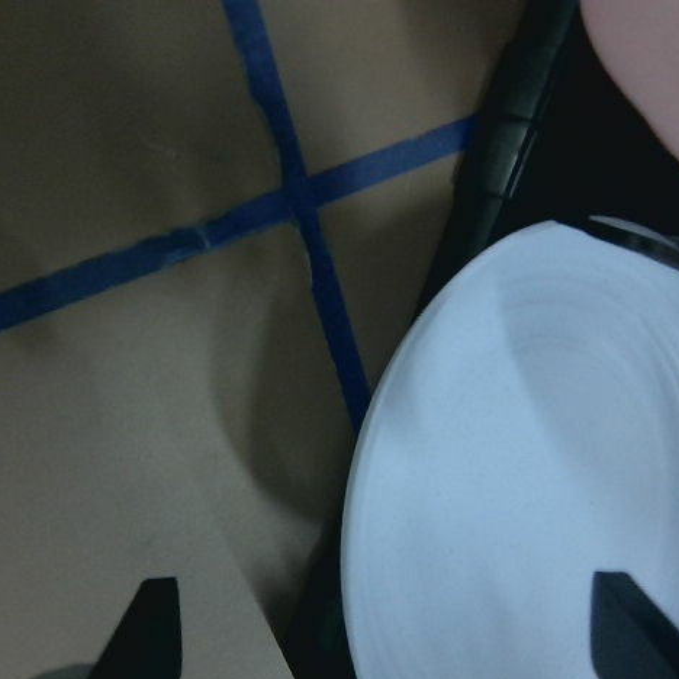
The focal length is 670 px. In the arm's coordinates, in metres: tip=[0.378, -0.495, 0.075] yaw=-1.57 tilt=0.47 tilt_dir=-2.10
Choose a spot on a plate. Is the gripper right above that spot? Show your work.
Plate: at (566, 424)
Where the gripper would land: (270, 448)
Gap right in the image ≈ 0.107 m
Gap up in the image ≈ -0.003 m
Image right, in the arm's axes = (cos(yaw), sin(yaw)) = (cos(-1.57), sin(-1.57)) = (0.001, -1.000)
Image up, in the arm's axes = (-sin(yaw), cos(yaw)) = (1.000, 0.001)
Move = gap right · image right + gap up · image up = 0.107 · (0.001, -1.000) + (-0.003) · (1.000, 0.001) = (-0.003, -0.107) m
New position = tip + move = (0.378, -0.495) + (-0.003, -0.107) = (0.375, -0.602) m
Length of the move = √((-0.003)² + (-0.107)²) = 0.107 m
Lined up (within 0.02 m)? 0.107 ≥ 0.02, so no
